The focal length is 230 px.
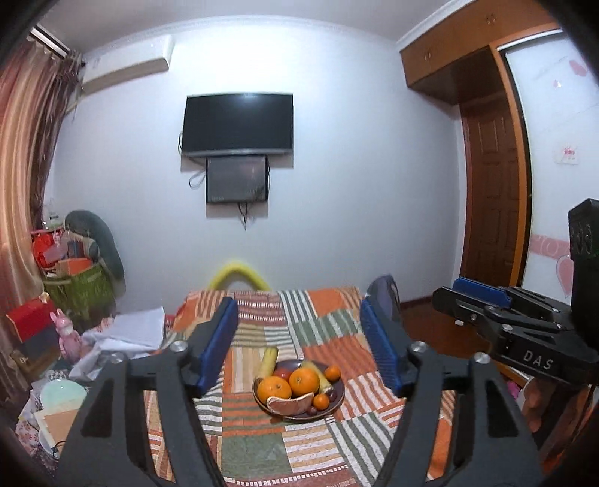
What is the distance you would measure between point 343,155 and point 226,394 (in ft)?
5.113

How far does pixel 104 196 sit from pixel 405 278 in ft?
8.276

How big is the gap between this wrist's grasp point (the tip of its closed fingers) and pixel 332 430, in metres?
0.361

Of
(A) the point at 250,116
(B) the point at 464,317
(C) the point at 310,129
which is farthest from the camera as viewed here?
(C) the point at 310,129

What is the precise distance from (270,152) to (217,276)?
0.881 m

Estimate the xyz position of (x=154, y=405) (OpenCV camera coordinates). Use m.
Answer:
(-0.287, 0.322, 0.296)

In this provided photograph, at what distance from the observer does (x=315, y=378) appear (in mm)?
392

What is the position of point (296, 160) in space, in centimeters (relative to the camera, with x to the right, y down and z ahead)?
(-2.8, -54.8, 148.1)

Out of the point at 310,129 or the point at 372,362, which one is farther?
the point at 310,129

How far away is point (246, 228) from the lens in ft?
4.880

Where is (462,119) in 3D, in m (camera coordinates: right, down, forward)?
(1.623, -1.227, 1.635)

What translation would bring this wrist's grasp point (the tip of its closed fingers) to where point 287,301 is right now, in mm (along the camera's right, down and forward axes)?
(-47, 185, 694)

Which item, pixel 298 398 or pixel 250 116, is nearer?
pixel 298 398

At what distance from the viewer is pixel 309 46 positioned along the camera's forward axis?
1.329 m

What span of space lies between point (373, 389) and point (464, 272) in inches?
81.30

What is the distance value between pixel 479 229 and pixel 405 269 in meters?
0.862

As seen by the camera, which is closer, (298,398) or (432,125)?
(298,398)

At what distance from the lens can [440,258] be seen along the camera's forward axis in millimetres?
1937

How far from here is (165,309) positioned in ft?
4.711

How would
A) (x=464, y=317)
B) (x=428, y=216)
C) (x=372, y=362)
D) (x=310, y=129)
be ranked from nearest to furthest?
1. (x=464, y=317)
2. (x=372, y=362)
3. (x=310, y=129)
4. (x=428, y=216)

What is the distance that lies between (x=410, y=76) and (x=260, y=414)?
2359mm

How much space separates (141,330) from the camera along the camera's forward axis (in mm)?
711

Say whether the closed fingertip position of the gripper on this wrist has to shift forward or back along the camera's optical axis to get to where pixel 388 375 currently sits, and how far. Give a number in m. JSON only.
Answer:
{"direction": "back", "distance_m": 0.042}

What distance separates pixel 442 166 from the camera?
1.768 metres

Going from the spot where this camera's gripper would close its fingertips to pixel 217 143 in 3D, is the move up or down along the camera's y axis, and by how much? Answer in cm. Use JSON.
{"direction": "up", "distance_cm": 64.8}

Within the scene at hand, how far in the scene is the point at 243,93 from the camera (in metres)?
1.251

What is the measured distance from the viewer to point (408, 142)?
164.6cm
